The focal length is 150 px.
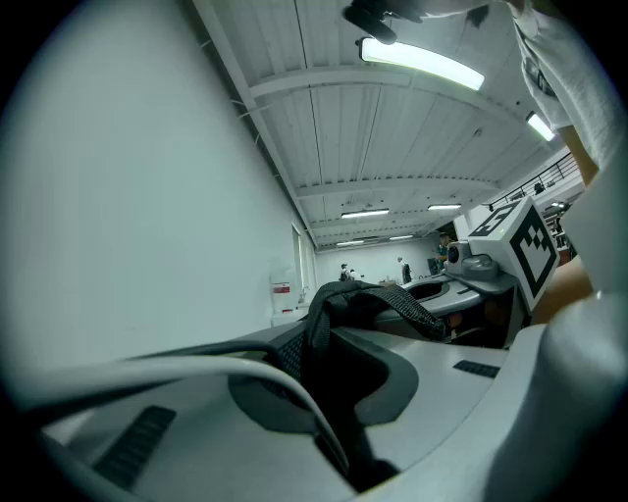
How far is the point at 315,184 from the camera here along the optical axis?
103.37 inches

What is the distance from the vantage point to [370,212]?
3219mm

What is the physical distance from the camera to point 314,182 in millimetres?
2565

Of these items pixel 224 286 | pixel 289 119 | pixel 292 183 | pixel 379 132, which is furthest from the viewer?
pixel 292 183

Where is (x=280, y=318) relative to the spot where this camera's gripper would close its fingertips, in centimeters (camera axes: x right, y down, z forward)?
(-33.3, 58.5, 117.8)

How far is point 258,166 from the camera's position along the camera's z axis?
1.485m

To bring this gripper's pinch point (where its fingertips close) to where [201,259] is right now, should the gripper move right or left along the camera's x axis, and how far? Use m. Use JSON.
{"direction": "left", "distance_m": 0.584}

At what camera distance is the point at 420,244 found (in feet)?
17.096

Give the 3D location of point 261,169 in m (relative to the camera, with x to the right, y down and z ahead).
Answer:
(-0.638, -0.964, 1.581)

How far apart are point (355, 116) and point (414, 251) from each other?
214.23 inches

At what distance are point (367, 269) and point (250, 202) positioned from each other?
16.016 ft

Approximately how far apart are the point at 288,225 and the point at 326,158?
1.269 metres

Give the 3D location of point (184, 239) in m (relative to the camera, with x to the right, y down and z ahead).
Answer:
(-0.589, -0.046, 0.544)

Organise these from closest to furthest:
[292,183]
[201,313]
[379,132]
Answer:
[201,313] → [379,132] → [292,183]

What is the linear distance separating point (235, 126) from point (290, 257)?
189.0 centimetres

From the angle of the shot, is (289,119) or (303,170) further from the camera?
(303,170)

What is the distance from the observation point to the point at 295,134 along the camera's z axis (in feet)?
5.077

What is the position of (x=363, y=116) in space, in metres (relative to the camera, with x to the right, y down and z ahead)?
(0.559, -1.549, 1.319)

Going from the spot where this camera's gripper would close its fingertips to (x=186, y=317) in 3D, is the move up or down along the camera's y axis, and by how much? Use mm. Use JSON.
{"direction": "down", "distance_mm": 240}

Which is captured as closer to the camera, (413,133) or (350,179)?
(413,133)

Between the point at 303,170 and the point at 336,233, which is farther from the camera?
the point at 336,233

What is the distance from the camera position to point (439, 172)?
224.3 cm

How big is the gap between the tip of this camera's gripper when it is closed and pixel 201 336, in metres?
0.787

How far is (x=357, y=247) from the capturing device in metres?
5.407

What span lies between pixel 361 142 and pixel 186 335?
8.296 ft

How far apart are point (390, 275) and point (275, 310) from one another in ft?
16.358

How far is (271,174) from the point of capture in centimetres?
193.6
